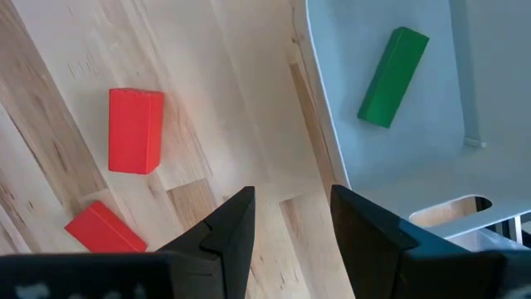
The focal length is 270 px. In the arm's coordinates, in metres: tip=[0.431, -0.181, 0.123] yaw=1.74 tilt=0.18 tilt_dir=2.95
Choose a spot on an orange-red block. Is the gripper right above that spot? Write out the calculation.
Orange-red block: pixel (135, 104)
Spot straight below the gripper: (274, 143)
Offset right in the picture ≈ -0.101 m
Offset up in the picture ≈ 0.034 m
Picture right, in the arm's axes = (cos(yaw), sin(yaw)) = (cos(1.74), sin(1.74)) = (-0.168, 0.986)
Picture up, in the arm's axes = (-sin(yaw), cos(yaw)) = (-0.986, -0.168)
Move = offset right × picture right + offset up × picture up = -0.101 × (-0.168, 0.986) + 0.034 × (-0.986, -0.168) = (-0.017, -0.105) m
Goal = tip + move = (0.431, -0.181) + (-0.017, -0.105) = (0.414, -0.286) m
Distance to move = √((-0.017)² + (-0.105)²) = 0.106 m
Lined up (within 0.02 m)? 0.106 ≥ 0.02, so no
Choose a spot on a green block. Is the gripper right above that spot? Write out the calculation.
Green block: pixel (408, 41)
Spot straight below the gripper: (274, 143)
Offset right in the picture ≈ 0.102 m
Offset up in the picture ≈ 0.082 m
Picture right, in the arm's axes = (cos(yaw), sin(yaw)) = (cos(1.74), sin(1.74)) = (-0.168, 0.986)
Picture up, in the arm's axes = (-sin(yaw), cos(yaw)) = (-0.986, -0.168)
Move = offset right × picture right + offset up × picture up = 0.102 × (-0.168, 0.986) + 0.082 × (-0.986, -0.168) = (-0.098, 0.087) m
Goal = tip + move = (0.431, -0.181) + (-0.098, 0.087) = (0.333, -0.094) m
Distance to move = √((-0.098)² + 0.087²) = 0.131 m
Lined up (within 0.02 m)? 0.131 ≥ 0.02, so no
